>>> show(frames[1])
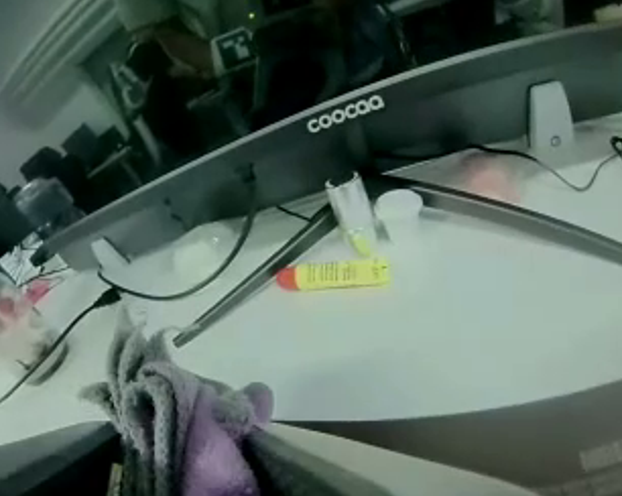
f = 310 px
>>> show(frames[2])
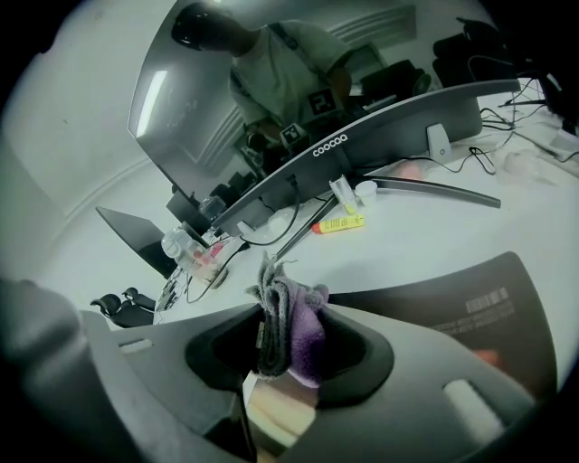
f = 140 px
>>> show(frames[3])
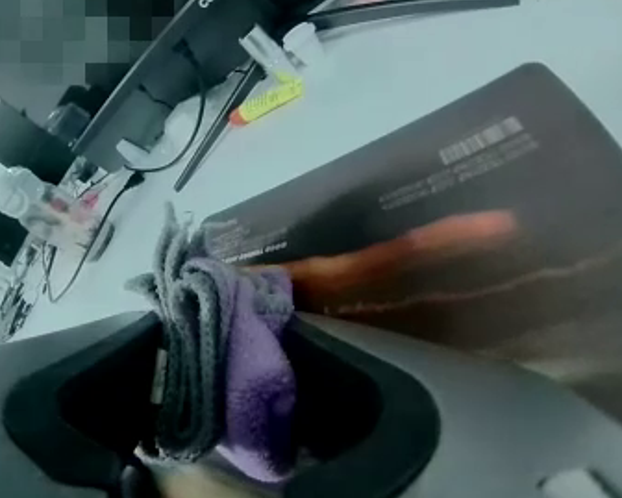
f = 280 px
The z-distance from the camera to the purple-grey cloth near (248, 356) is 95 mm.
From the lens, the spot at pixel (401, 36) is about 169 mm away.
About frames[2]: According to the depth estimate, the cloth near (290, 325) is 83 mm from the camera.
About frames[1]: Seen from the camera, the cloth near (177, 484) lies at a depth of 70 mm.
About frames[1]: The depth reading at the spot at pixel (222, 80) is 167 mm.
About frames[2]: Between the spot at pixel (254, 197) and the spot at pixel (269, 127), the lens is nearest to the spot at pixel (269, 127).
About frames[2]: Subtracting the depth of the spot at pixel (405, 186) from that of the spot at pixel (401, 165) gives 31 mm.
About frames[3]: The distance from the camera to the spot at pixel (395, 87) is 156 mm.
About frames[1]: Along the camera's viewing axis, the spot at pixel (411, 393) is 151 mm out.
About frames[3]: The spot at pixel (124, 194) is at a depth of 401 mm.
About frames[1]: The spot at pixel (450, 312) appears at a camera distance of 184 mm.
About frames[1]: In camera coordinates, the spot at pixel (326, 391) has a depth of 165 mm.
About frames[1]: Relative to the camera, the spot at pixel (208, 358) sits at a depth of 208 mm.
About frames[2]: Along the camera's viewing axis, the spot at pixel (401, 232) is 125 mm out.
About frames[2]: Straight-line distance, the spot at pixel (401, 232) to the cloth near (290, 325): 143 mm.
